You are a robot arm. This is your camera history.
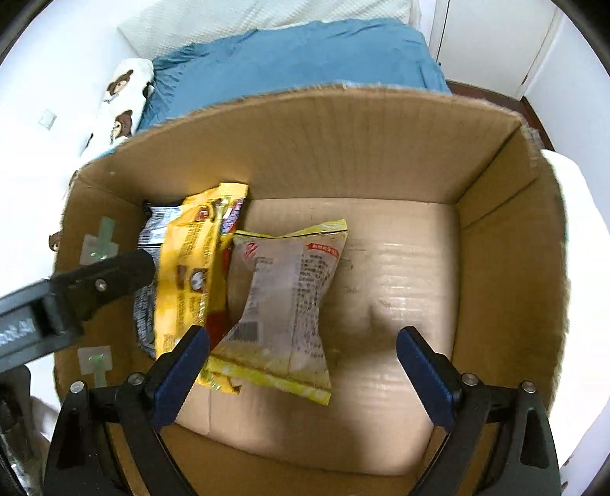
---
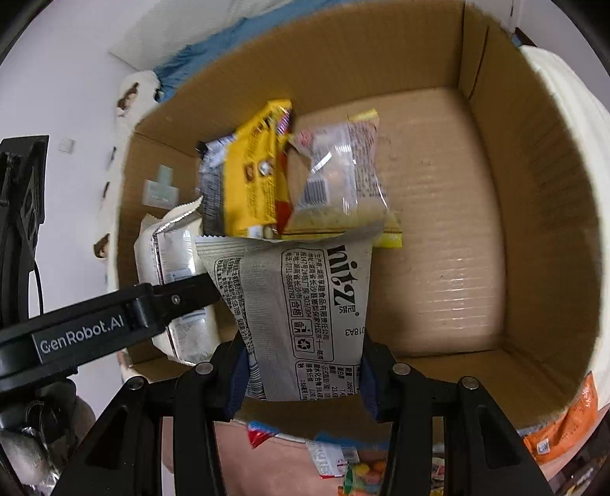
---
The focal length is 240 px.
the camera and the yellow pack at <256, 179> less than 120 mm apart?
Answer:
Nope
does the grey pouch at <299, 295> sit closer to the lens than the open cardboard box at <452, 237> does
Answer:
Yep
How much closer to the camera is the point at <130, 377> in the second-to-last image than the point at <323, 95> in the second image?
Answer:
124 mm
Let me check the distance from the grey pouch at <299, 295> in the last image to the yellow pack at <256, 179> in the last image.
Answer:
Around 128 mm
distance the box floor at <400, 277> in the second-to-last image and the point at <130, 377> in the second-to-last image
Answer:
Around 168 mm
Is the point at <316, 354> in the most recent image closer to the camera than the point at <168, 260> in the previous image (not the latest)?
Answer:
Yep
